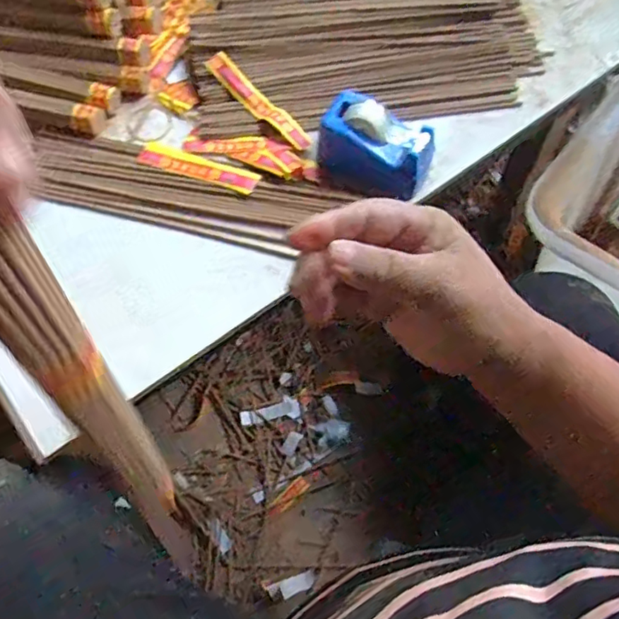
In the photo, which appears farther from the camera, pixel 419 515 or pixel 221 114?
pixel 419 515

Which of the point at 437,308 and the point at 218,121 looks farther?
the point at 218,121

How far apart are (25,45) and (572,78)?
53.2 cm

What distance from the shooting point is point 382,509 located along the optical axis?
0.795m

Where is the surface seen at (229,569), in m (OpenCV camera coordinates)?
(-0.108, 0.352, 0.764)

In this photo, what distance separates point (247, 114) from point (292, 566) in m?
0.590

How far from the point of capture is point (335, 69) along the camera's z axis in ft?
1.927

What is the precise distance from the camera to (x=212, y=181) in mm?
512

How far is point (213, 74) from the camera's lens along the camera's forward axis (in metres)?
0.545

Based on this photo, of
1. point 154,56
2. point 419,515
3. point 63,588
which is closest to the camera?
point 63,588

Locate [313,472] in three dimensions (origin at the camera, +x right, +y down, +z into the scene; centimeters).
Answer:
(0.6, 23.8, 82.7)

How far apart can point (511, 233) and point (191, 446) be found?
0.610 meters

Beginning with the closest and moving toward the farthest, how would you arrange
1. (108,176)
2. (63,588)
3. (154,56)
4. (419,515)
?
(63,588) → (108,176) → (154,56) → (419,515)

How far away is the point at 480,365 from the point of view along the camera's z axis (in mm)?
291

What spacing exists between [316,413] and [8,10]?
61.7cm

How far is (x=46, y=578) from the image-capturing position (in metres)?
0.362

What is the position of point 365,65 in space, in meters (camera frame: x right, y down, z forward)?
(0.059, -0.255, 0.590)

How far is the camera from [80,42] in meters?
0.547

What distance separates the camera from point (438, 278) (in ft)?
0.845

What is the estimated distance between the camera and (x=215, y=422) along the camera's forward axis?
85.8 cm

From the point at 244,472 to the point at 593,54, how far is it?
2.233 feet

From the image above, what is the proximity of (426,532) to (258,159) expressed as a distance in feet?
1.814

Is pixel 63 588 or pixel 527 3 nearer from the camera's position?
pixel 63 588
